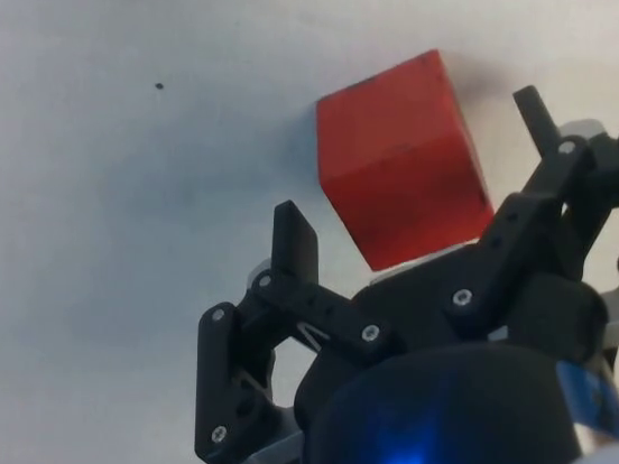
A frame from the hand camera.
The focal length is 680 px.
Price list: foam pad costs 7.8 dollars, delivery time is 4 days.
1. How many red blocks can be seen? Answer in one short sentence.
There is one red block.
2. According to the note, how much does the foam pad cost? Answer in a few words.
7.8 dollars
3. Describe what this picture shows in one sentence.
A black robotic gripper with two open fingers is positioned near a red block on a pale, whitish surface.
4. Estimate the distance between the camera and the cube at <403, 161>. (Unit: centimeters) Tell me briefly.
Estimated at 21.8 centimetres.
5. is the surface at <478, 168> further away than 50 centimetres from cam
No
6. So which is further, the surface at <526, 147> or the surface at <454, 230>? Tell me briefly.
Farther: the surface at <526, 147>
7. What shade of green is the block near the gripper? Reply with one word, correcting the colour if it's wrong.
Red
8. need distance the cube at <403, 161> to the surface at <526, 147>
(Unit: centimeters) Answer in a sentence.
My estimate is 8.4 centimetres.
